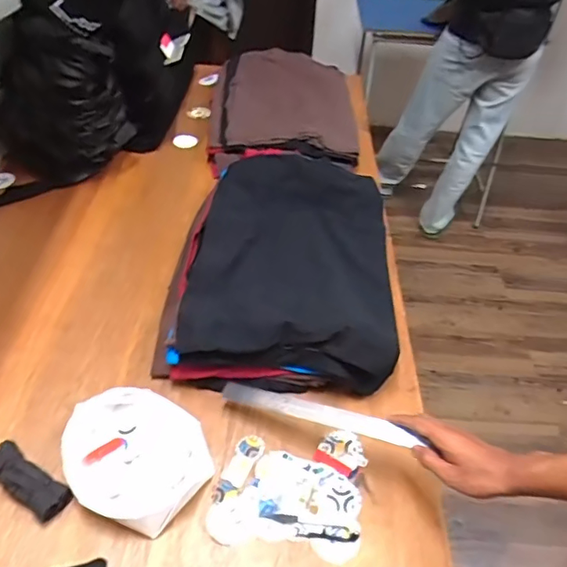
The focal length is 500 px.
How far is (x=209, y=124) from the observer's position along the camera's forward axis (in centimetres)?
127.4

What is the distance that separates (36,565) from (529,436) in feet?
5.12

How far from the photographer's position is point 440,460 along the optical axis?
24.12 inches

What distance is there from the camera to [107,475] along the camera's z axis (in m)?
0.68

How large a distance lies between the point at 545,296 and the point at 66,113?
193.2 cm

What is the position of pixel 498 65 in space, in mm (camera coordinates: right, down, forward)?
(768, -779, 1802)

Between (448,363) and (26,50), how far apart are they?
1567mm

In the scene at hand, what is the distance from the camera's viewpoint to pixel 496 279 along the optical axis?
85.37 inches

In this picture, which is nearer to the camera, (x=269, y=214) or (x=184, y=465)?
(x=184, y=465)

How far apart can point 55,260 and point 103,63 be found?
0.39 metres

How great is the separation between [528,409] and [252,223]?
4.349 ft

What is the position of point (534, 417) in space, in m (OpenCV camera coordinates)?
(0.860, 0.458, 1.728)

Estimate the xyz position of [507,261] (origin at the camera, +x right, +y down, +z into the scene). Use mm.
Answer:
(1006, -97, 2269)

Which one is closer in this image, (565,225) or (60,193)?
(60,193)

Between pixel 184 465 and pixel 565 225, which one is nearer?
pixel 184 465

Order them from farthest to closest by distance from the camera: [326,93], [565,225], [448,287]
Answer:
[565,225] → [448,287] → [326,93]

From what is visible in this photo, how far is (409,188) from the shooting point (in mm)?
2557

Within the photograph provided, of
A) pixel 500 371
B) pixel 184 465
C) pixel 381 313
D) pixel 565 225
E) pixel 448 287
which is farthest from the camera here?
pixel 565 225

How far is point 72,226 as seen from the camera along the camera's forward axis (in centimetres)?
101.4

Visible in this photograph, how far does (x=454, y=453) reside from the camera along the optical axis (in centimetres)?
60.2

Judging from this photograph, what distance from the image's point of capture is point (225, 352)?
739 mm

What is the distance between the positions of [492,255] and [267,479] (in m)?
1.90

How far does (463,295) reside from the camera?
2.07m
